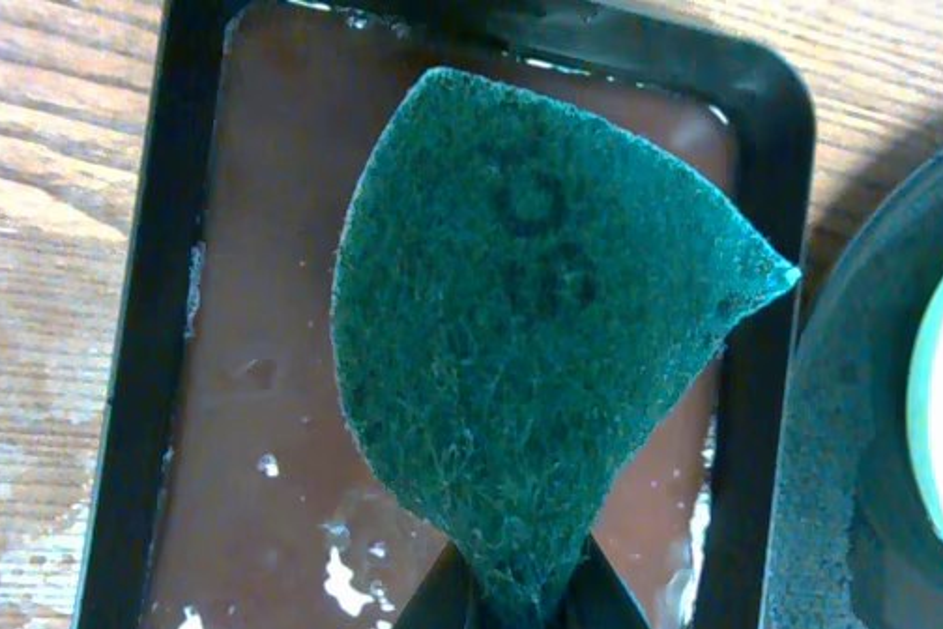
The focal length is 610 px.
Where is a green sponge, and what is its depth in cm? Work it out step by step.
Location: (556, 268)
Edges: (390, 487), (637, 137)
Size in pixels = √((637 − 390)² + (487 − 137)²) = 428 px
Real size ≈ 6.0 cm
Distance from the camera = focal length × real size ÷ size in pixels = 610 × 6.0 ÷ 428 = 8.6 cm
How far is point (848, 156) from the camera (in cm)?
24.5
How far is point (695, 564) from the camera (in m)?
0.212
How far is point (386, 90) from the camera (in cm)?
19.2
